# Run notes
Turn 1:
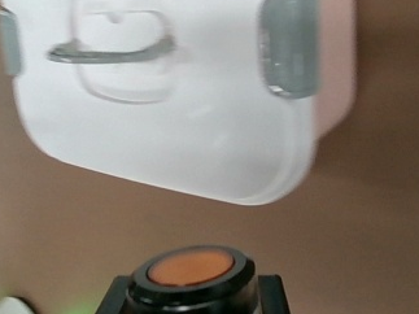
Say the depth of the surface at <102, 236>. I'd estimate 30.4 in.
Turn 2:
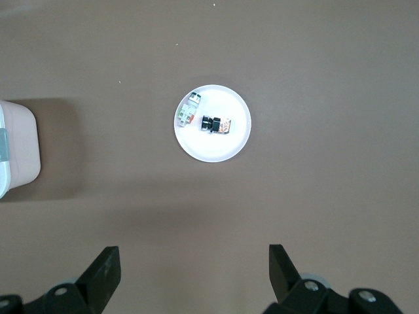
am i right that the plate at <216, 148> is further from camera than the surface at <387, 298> Yep.
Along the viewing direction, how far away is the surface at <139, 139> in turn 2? Roughly 24.9 in.
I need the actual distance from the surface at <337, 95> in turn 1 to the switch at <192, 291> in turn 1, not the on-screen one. It comes to 11.9 in.
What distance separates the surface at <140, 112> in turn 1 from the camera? Around 16.4 in.
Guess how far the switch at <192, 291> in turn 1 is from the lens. 5.1 in.
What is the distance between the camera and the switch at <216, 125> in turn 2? The depth is 23.5 in.
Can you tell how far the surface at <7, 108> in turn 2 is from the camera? Close to 20.7 in.
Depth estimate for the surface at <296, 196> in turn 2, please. The surface at <296, 196> in turn 2 sits about 24.8 in away.
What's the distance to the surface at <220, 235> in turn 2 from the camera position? Somewhere near 25.3 in.
